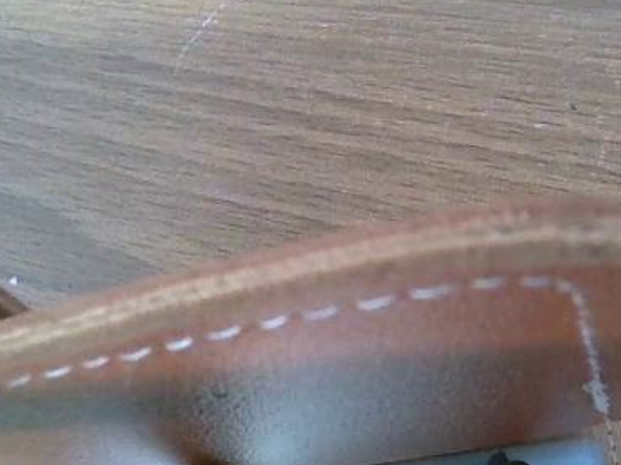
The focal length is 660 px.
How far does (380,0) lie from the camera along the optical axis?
0.357ft

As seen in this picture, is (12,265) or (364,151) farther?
(12,265)

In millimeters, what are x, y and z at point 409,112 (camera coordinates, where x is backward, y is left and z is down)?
(-106, -16, -19)

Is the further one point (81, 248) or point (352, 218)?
point (81, 248)

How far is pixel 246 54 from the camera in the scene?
0.387ft

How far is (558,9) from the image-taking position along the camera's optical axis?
9.7cm

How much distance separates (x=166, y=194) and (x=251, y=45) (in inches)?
1.21

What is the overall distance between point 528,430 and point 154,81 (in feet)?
0.292

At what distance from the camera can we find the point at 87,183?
0.426ft

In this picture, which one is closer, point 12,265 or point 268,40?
point 268,40

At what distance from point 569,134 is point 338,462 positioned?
5.9 centimetres

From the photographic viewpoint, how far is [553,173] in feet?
0.316

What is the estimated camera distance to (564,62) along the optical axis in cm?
9.7

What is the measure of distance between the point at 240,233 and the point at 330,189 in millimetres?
18

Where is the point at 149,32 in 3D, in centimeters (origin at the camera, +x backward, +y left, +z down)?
(-12.6, 2.9, -3.7)

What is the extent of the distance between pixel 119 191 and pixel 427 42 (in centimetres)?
6.3

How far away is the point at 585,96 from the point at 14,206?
0.109 meters

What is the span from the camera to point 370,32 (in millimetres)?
109

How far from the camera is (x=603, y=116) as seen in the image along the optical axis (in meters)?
0.094

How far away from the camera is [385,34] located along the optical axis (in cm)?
10.8

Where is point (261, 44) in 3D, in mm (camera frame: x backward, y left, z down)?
(-117, 8, -32)
